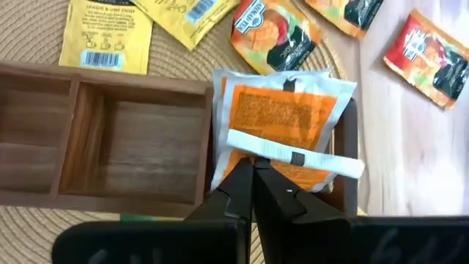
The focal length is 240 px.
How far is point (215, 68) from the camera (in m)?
0.196
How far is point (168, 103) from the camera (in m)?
0.173
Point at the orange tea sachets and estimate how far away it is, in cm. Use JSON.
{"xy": [282, 121], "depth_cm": 12.3}
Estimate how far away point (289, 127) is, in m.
0.123
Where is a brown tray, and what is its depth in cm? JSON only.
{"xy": [111, 147], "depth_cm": 17.3}
